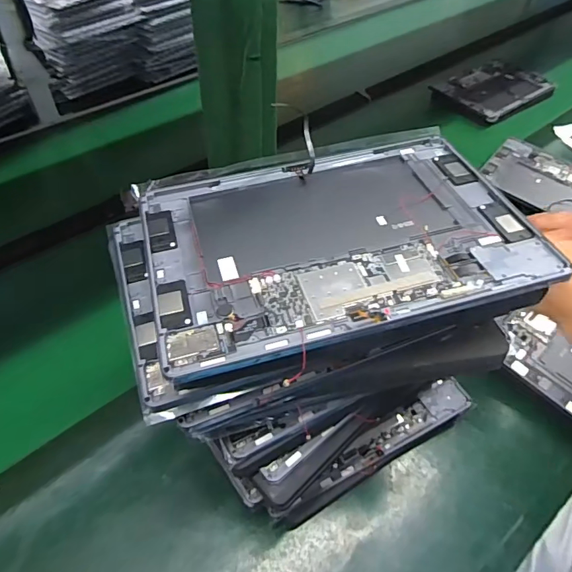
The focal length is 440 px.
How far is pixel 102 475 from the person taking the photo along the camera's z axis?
1.489 feet

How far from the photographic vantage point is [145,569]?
415 millimetres

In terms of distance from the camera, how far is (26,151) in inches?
36.41

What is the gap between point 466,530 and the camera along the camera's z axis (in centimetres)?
45.5

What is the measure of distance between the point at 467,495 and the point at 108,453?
0.39 metres

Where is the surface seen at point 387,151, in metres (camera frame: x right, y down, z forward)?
(0.084, -0.112, 0.370)

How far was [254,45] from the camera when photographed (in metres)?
0.29

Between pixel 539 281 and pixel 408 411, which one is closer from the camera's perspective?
pixel 539 281

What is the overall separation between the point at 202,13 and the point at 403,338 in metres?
0.26

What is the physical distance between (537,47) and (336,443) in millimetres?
1508

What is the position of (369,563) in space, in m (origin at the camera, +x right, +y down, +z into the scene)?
(0.078, 0.263, 0.423)

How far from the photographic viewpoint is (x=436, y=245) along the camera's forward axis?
299 mm

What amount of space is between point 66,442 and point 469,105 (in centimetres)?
94.4

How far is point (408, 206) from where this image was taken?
1.076 ft

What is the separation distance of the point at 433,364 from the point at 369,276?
89 mm

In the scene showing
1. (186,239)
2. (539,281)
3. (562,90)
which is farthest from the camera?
(562,90)

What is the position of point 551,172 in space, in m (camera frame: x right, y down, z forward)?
(0.474, -0.203, 0.804)

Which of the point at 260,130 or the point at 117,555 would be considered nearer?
the point at 260,130

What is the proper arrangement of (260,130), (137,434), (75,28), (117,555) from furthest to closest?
1. (75,28)
2. (137,434)
3. (117,555)
4. (260,130)

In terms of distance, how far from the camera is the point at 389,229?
1.031ft

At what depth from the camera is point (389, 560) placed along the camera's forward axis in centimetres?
42.8

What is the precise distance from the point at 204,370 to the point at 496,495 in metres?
0.39

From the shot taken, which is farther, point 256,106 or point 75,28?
point 75,28
